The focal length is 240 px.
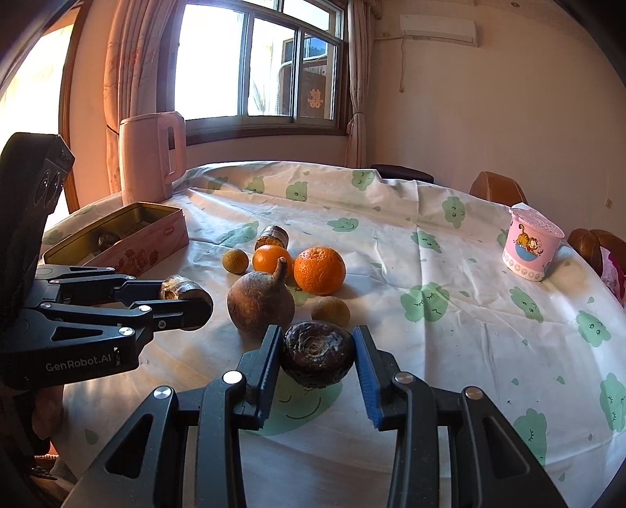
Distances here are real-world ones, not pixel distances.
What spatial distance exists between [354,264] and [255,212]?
8.08 inches

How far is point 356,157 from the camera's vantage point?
2.18 m

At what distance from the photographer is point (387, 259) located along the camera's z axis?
0.27 meters

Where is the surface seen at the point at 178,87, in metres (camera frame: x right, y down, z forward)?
(-0.769, -1.019, 0.883)

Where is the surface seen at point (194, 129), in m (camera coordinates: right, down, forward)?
(-0.696, -0.806, 1.080)

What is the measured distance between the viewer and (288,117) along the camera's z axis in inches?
64.12

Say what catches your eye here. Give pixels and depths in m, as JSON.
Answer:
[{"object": "pink kettle", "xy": [151, 156], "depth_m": 0.393}, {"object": "dark wrinkled round fruit", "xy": [316, 353], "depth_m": 0.104}]

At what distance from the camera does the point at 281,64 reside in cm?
135.2

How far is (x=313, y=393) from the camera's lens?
13.4 cm

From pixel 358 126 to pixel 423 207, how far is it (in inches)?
83.17

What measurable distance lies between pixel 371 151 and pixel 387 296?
252.2cm

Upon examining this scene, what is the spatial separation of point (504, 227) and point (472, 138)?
2111 millimetres

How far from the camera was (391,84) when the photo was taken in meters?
1.86

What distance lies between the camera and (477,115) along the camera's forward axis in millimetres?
1524

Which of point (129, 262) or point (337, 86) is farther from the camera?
point (337, 86)

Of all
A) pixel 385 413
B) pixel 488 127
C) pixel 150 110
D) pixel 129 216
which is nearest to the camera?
pixel 385 413

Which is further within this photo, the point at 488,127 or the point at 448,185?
the point at 448,185

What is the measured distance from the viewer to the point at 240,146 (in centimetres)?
133.2
